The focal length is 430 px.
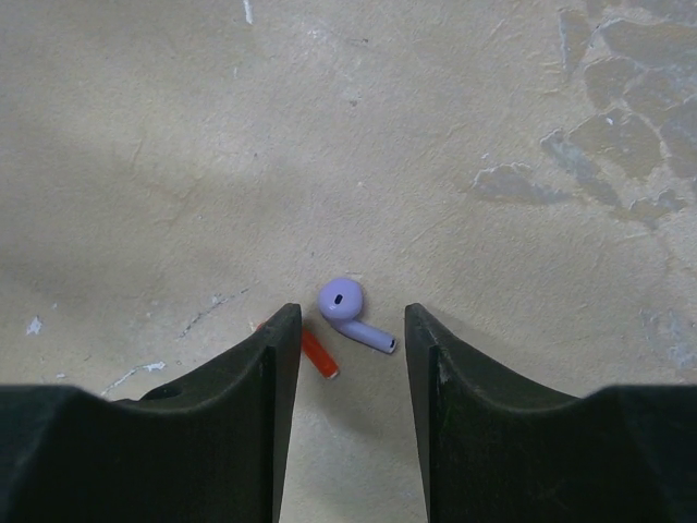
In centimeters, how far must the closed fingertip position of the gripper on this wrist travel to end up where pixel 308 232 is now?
3.4

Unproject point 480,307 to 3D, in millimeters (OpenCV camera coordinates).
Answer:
(45, 15, 153)

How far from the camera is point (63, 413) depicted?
0.034 meters

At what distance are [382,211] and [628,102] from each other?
0.303 ft

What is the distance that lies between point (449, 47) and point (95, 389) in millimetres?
189

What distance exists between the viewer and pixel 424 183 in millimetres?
154

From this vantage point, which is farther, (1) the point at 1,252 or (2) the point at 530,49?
(1) the point at 1,252

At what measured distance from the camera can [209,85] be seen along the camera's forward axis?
161 mm

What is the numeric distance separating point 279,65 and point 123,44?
0.063 m

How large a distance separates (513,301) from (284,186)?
0.305 ft

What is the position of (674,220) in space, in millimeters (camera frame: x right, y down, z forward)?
(110, -16, 145)

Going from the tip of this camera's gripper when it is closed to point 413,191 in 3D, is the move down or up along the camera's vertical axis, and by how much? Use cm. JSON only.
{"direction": "up", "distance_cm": 4.3}

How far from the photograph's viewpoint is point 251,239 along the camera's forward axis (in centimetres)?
16.2

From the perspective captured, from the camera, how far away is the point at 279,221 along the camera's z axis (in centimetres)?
16.0

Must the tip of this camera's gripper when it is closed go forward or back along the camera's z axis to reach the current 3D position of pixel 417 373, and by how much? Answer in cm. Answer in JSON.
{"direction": "back", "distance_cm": 3.9}

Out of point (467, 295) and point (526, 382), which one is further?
point (467, 295)

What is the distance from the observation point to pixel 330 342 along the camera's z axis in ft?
0.524

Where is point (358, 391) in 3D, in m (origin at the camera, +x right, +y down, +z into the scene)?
(0.001, 0.046, 0.159)

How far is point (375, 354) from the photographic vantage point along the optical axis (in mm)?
158

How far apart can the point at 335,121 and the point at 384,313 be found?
72 millimetres

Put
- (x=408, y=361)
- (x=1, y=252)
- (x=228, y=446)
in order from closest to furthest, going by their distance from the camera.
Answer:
1. (x=228, y=446)
2. (x=408, y=361)
3. (x=1, y=252)

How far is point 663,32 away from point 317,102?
0.396 ft

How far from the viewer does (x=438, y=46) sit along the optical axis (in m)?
0.151

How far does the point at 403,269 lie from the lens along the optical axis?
15.6 cm

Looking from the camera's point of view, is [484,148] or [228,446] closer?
[228,446]

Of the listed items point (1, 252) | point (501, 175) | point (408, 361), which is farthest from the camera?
point (1, 252)

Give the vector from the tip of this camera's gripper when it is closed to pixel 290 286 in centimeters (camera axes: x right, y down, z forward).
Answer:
(-2.3, -0.9, 1.1)
